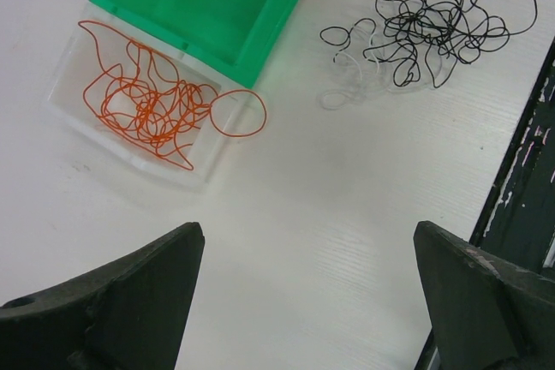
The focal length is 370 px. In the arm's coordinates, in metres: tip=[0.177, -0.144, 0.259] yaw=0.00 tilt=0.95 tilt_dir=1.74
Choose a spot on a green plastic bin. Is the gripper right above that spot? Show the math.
Green plastic bin: at (217, 14)
Spot straight below the gripper: (362, 208)
Offset right in the image: about -0.164 m
Offset up in the image: about 0.225 m
Image right, in the arm's axes = (cos(yaw), sin(yaw)) = (cos(0.00), sin(0.00)) = (1.000, 0.000)
Image up, in the arm's axes = (-sin(yaw), cos(yaw)) = (0.000, 1.000)
Move = offset right * image right + offset up * image up = -0.164 * (1.000, 0.000) + 0.225 * (0.000, 1.000) = (-0.164, 0.225) m
Target = tip + move = (0.177, -0.144) + (-0.164, 0.225) = (0.013, 0.081) m
Distance to move = sqrt((-0.164)^2 + 0.225^2) = 0.278 m
Lined up (within 0.02 m)? 0.278 >= 0.02, so no
